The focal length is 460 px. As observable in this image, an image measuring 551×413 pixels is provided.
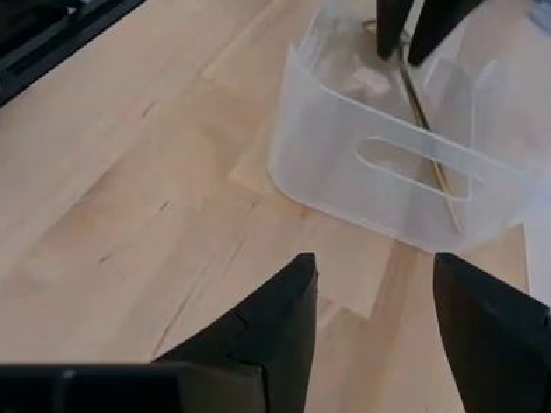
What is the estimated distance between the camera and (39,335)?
0.182 m

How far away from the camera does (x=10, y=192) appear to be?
20.9 centimetres

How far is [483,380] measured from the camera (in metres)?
0.077

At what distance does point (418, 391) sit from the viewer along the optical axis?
20.0 centimetres

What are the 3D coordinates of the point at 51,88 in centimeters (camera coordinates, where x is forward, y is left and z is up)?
(24.1, 11.0, 5.9)

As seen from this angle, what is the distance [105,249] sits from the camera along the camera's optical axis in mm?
204

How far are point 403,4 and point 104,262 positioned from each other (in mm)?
210

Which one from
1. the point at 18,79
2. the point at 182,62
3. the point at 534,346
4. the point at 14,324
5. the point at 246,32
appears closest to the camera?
the point at 534,346

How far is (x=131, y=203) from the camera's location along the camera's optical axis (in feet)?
0.715

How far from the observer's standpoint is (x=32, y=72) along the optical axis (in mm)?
243

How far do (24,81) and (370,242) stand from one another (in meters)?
0.190

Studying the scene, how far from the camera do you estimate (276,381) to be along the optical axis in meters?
0.062

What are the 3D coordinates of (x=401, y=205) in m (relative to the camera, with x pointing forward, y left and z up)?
(0.216, -0.062, 0.001)

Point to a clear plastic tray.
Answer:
[433,147]

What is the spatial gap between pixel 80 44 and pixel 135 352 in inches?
6.75

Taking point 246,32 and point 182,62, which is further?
point 246,32

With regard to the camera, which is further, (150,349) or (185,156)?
(185,156)

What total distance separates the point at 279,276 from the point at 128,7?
25.4 cm
